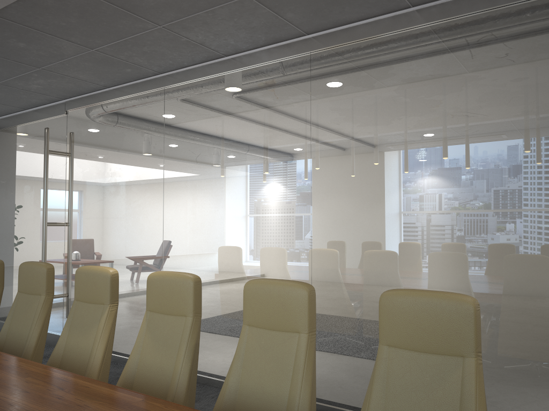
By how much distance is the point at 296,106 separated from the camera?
4584mm

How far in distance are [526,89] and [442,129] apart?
643mm

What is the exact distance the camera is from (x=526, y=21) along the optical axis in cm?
348

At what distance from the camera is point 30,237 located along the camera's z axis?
23.6 feet

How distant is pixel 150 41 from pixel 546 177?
3.66 meters

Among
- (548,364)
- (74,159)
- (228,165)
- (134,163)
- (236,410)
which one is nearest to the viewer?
(236,410)

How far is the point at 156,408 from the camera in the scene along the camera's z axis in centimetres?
207

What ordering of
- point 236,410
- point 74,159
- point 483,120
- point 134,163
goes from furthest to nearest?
point 74,159
point 134,163
point 483,120
point 236,410

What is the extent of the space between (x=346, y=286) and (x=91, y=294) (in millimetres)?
2109

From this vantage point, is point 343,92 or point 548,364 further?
point 343,92

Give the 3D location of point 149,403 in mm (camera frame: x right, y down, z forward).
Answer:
(-560, 889, 2134)

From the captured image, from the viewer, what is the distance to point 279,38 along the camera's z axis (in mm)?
4561

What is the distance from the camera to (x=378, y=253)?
406 cm

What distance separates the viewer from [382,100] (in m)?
4.09

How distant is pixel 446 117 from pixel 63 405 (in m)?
3.26

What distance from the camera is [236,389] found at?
8.22 ft

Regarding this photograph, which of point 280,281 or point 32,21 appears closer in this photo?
point 280,281

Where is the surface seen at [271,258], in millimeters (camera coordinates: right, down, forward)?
(-34, 520, 4686)

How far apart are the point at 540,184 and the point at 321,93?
2.01 meters

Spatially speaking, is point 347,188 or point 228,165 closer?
point 347,188

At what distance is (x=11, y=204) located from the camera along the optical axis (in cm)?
756

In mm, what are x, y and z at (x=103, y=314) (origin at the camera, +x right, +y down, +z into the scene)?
(-1179, 757, 3282)

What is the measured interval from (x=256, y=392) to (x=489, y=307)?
2.04 m
